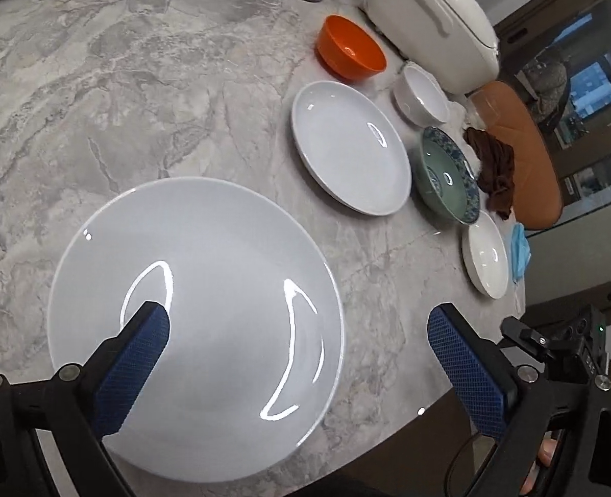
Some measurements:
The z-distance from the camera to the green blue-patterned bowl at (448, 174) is 44.9 cm.
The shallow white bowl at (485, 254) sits 48.4 cm from the camera.
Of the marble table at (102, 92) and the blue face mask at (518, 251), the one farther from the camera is the blue face mask.
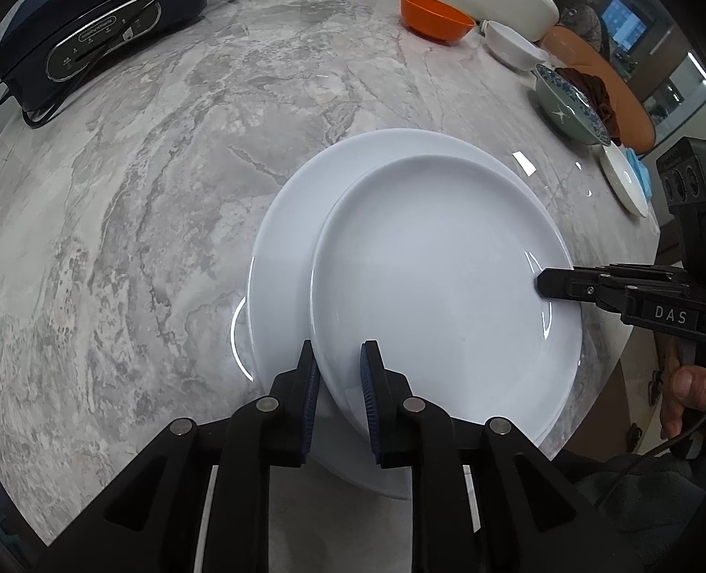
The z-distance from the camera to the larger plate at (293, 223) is 12.5 cm.
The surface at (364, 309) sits 13.1 cm from the camera.
